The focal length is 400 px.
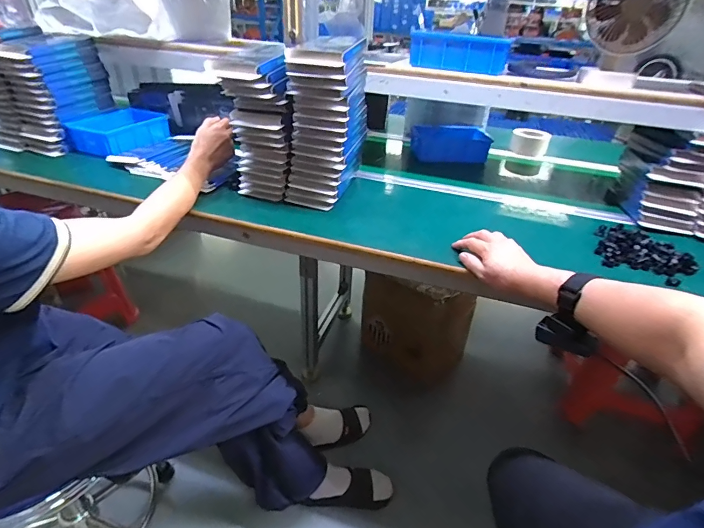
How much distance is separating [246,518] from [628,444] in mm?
1003

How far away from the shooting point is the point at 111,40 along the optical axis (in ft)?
3.03

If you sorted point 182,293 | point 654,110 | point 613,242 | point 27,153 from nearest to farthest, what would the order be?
1. point 613,242
2. point 654,110
3. point 27,153
4. point 182,293

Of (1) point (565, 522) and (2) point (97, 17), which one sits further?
(2) point (97, 17)

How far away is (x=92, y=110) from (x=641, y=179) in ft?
4.09

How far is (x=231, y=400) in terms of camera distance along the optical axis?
0.74 m

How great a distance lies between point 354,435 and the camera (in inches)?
42.86

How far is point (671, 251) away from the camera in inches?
27.36

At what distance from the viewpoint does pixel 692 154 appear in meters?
0.79

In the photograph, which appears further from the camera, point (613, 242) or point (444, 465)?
point (444, 465)

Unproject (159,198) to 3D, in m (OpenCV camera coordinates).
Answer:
(-0.323, -0.110, 0.679)

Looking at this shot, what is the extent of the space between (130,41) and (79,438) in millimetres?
842

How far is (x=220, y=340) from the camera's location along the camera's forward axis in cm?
71.4

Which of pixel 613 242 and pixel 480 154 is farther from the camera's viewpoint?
pixel 480 154

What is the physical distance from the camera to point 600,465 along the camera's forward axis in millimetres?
1109

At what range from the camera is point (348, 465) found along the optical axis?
1.06m

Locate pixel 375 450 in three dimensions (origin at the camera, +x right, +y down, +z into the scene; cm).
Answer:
(6.3, 49.8, 106.8)

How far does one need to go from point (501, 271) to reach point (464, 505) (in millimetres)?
709

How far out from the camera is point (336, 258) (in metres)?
0.71

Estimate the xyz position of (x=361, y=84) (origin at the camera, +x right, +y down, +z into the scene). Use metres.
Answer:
(0.018, -0.337, 0.755)

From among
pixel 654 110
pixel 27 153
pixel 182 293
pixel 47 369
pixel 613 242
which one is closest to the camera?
pixel 47 369

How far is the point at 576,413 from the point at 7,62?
160.9 centimetres

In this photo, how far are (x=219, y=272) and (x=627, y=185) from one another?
188.5cm
